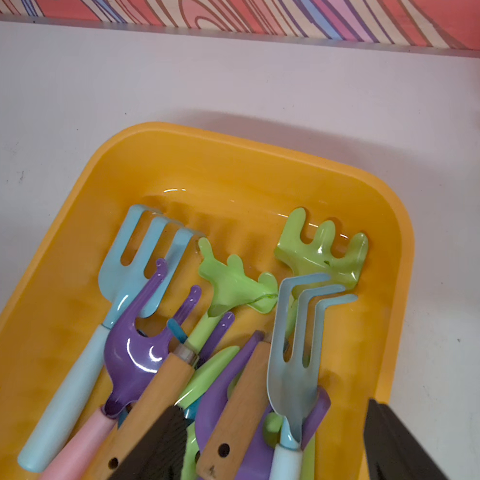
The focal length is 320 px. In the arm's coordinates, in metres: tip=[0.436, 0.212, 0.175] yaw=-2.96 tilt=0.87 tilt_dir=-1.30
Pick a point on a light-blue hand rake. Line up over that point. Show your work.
Light-blue hand rake: pixel (296, 349)
Going straight down, the gripper lands at: (302, 400)
Offset right in the picture ≈ -0.004 m
Offset up in the picture ≈ 0.030 m
Picture right, in the arm's axes = (cos(yaw), sin(yaw)) = (cos(-2.96), sin(-2.96)) = (-0.984, -0.181)
Picture up, in the arm's axes = (-sin(yaw), cos(yaw)) = (0.181, -0.984)
Move = offset right × picture right + offset up × picture up = -0.004 × (-0.984, -0.181) + 0.030 × (0.181, -0.984) = (0.009, -0.029) m
Target = tip + move = (0.436, 0.212) + (0.009, -0.029) = (0.445, 0.183) m
Distance to move = √(0.009² + (-0.029)²) = 0.030 m
Lined up before moving (within 0.02 m)? 0.030 ≥ 0.02, so no
